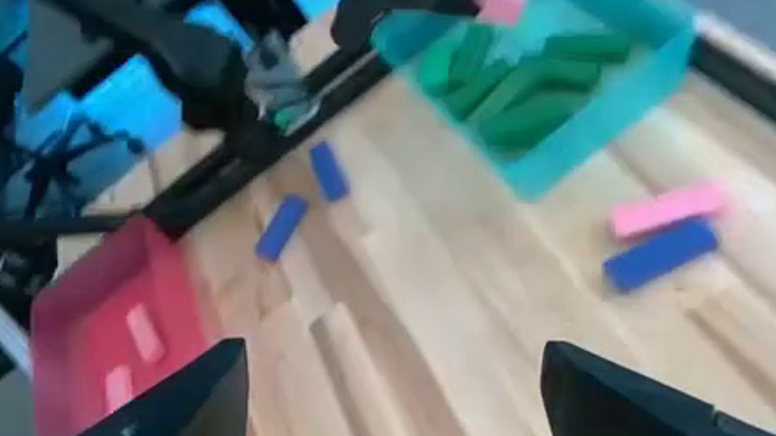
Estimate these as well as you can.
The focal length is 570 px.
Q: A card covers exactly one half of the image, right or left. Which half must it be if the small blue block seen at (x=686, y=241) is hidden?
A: Right.
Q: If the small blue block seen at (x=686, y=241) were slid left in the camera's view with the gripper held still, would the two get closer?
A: Yes.
